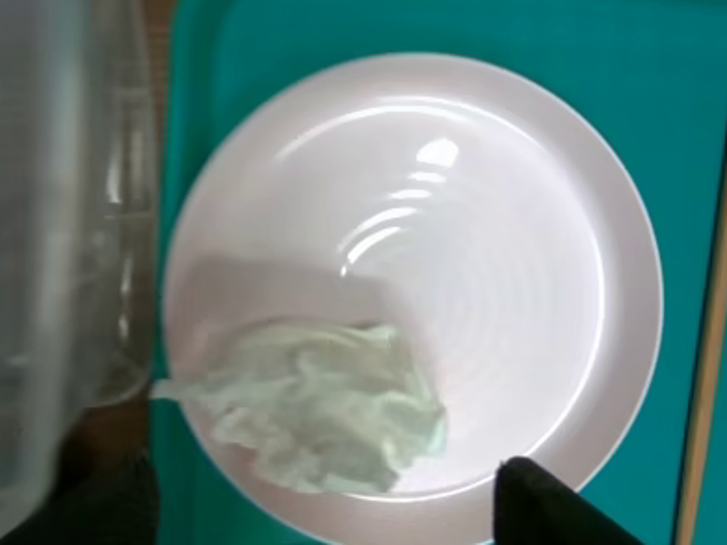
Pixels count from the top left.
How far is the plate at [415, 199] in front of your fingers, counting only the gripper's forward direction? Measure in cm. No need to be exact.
16 centimetres forward.
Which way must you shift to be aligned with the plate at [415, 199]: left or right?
It's right for the plate at [415, 199].
